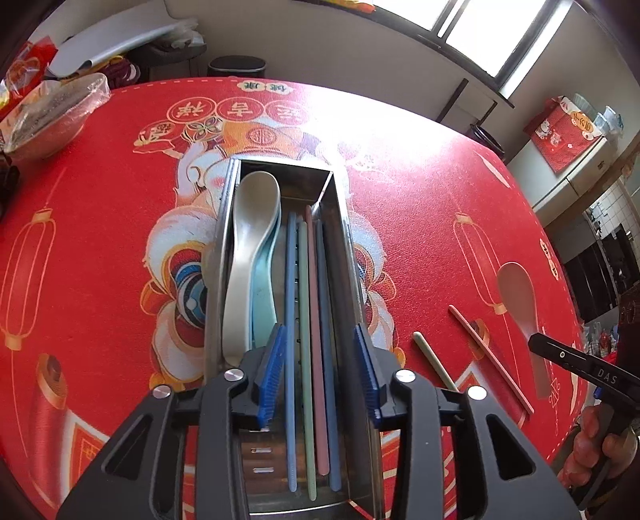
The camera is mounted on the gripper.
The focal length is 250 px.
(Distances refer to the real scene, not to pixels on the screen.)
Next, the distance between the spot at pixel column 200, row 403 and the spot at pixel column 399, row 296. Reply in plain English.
Straight-line distance, the spot at pixel column 200, row 403 to the spot at pixel column 399, row 296: 0.189 m.
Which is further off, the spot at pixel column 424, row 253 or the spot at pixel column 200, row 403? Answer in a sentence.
Between the spot at pixel column 424, row 253 and the spot at pixel column 200, row 403, the greater distance from the camera belongs to the spot at pixel column 424, row 253.
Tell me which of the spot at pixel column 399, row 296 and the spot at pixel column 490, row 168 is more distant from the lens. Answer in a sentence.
As for the spot at pixel column 399, row 296 and the spot at pixel column 490, row 168, the farther away is the spot at pixel column 490, row 168.
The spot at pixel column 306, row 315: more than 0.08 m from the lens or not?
Yep
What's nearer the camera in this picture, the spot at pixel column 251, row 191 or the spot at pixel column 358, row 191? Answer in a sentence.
Of the spot at pixel column 358, row 191 and the spot at pixel column 251, row 191, the one nearer the lens is the spot at pixel column 251, row 191.
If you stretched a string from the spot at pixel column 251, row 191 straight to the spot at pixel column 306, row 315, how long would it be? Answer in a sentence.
A string stretched from the spot at pixel column 251, row 191 to the spot at pixel column 306, row 315 would measure 0.105 m.
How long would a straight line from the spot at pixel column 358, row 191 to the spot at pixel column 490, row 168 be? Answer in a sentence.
The actual distance between the spot at pixel column 358, row 191 and the spot at pixel column 490, row 168 is close to 0.484 m.
